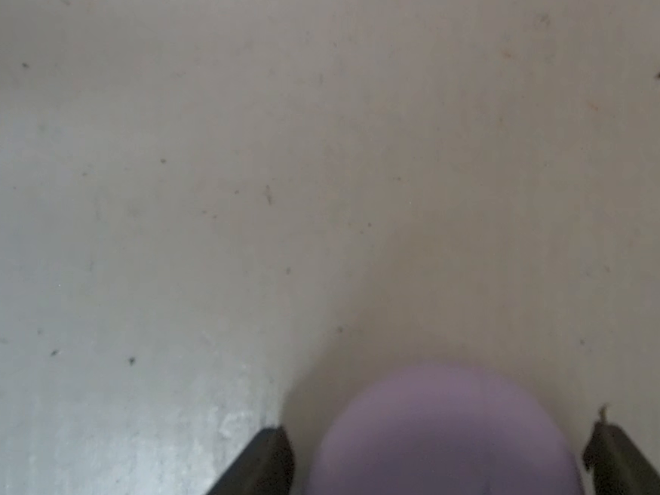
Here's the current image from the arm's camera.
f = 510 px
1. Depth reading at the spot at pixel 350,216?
Roughly 10.3 cm
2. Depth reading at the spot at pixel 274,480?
Roughly 9.4 cm
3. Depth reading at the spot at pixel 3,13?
Roughly 10.9 cm
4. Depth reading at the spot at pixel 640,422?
Roughly 9.8 cm
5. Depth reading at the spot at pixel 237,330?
Roughly 10.9 cm
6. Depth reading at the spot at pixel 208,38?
Roughly 10.4 cm
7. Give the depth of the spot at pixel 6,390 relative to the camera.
Roughly 11.6 cm
